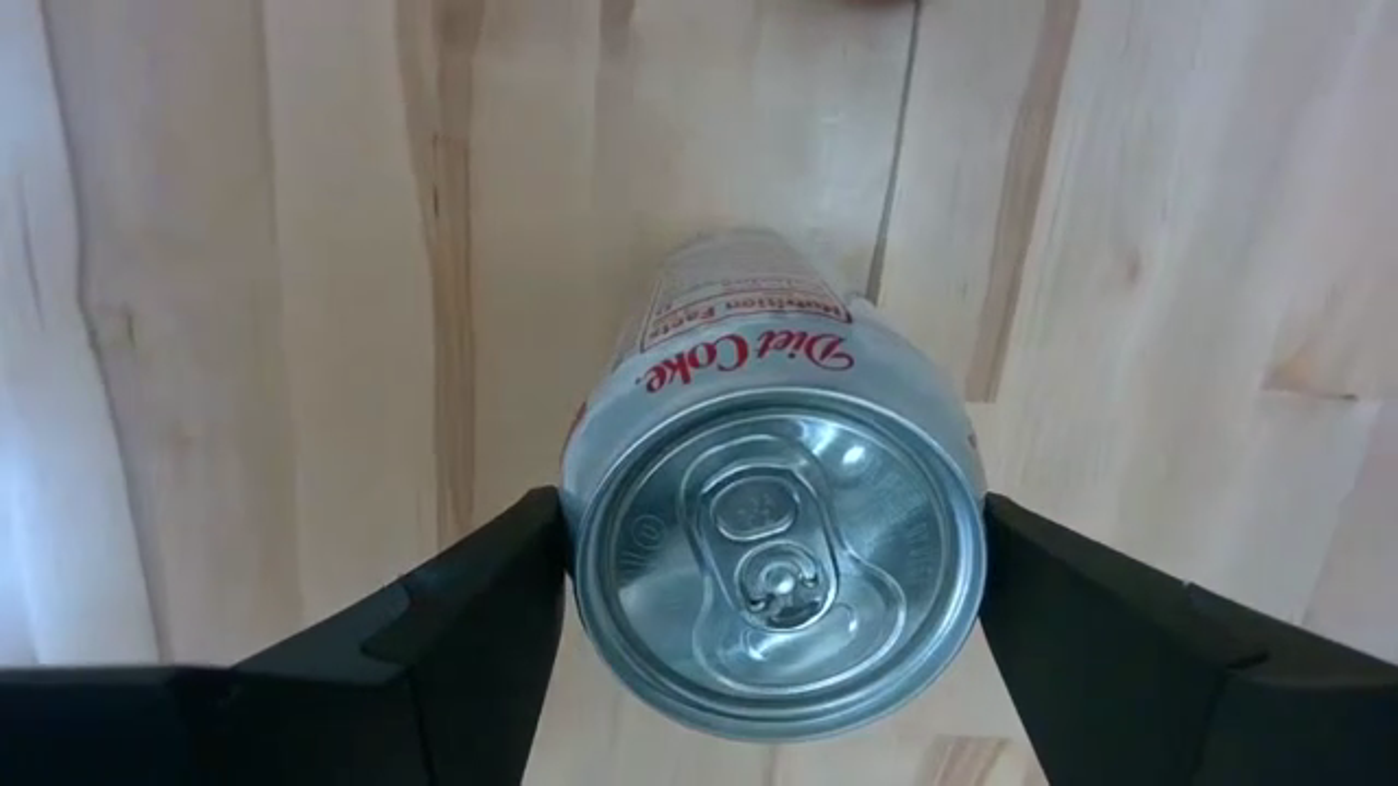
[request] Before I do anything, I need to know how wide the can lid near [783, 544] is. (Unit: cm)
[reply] 5.3 centimeters
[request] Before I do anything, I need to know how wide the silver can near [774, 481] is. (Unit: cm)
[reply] 5.9 centimeters
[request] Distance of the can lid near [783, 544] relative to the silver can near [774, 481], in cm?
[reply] 0.9 centimeters
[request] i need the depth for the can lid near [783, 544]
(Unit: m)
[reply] 0.092 meters
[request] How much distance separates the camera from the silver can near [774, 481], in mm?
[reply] 90 millimeters
